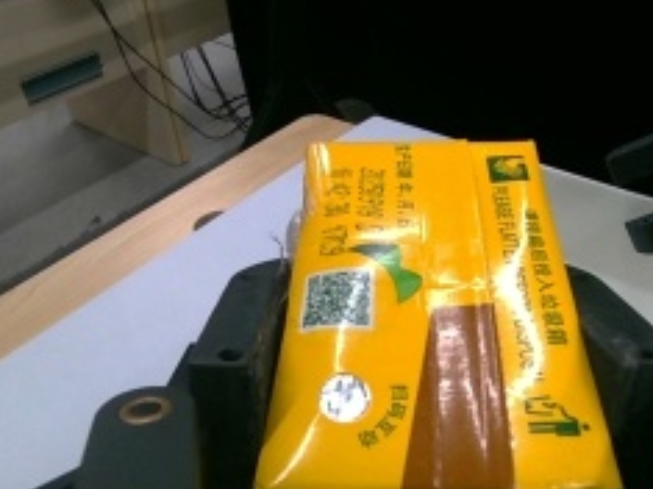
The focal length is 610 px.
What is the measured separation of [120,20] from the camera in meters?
1.563

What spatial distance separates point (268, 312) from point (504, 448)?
0.036 metres

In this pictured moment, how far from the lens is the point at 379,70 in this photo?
1442mm

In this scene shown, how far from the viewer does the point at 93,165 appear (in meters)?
1.910

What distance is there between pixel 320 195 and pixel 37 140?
2.214 m

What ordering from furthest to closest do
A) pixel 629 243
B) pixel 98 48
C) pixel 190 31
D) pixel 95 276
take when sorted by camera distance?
pixel 190 31, pixel 98 48, pixel 95 276, pixel 629 243

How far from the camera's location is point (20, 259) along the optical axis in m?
1.561

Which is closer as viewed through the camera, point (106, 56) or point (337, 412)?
point (337, 412)

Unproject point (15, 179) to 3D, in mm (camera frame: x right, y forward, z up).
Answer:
(-948, 1875, 198)

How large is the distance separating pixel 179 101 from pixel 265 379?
1.824 metres

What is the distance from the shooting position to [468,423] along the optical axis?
0.236 ft

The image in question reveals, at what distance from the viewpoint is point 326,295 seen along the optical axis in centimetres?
8.5

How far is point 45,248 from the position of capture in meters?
1.590

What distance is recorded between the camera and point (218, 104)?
6.511ft

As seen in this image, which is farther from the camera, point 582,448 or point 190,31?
point 190,31

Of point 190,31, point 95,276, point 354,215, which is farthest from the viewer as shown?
point 190,31

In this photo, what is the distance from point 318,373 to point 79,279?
0.531 meters

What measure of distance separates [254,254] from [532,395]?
478 mm

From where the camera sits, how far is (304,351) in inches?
3.15

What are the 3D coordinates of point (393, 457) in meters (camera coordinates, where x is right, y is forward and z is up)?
(0.008, 0.070, -0.025)

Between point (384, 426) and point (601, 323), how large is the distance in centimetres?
3.3

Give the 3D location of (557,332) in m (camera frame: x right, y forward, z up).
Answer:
(0.031, 0.080, -0.012)

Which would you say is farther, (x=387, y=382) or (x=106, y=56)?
(x=106, y=56)
